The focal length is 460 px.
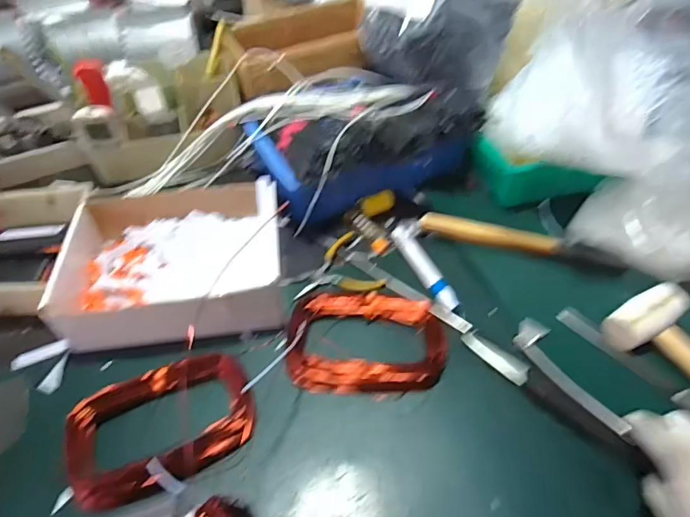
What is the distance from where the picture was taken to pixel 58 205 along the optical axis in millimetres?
638

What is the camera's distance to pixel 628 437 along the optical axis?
42.8 cm

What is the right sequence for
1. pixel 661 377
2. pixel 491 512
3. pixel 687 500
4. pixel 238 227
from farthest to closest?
pixel 238 227
pixel 661 377
pixel 491 512
pixel 687 500

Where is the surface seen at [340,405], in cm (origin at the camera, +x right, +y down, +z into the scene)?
(-0.5, 15.4, 48.5)

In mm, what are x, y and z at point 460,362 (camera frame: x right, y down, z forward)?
(128, 115, 513)

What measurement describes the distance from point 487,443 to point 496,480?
0.035m

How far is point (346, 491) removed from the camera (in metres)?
0.432

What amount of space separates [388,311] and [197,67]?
55.2cm

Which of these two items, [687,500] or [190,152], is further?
[190,152]

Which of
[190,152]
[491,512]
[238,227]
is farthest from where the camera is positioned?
[190,152]

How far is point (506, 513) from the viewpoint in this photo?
417 mm

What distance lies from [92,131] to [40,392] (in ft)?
1.183

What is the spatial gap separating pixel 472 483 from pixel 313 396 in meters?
0.176

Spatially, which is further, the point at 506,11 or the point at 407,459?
the point at 506,11

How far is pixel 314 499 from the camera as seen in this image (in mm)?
426

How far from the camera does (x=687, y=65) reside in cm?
57.2

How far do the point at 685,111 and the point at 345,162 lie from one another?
46.0cm

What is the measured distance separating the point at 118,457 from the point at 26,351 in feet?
0.634

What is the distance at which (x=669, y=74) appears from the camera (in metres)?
0.587

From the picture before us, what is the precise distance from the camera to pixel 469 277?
1.982 ft

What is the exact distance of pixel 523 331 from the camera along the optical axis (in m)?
0.531

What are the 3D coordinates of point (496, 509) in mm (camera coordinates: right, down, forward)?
(137, 227, 418)

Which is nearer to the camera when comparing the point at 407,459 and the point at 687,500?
the point at 687,500
